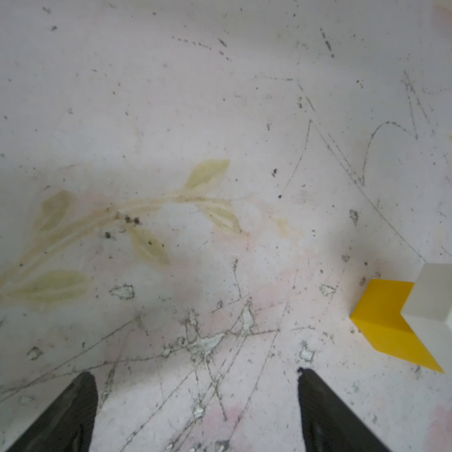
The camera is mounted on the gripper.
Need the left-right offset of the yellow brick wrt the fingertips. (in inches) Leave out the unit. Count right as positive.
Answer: 4.1
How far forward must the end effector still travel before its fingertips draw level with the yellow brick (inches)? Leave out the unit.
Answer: 2.2
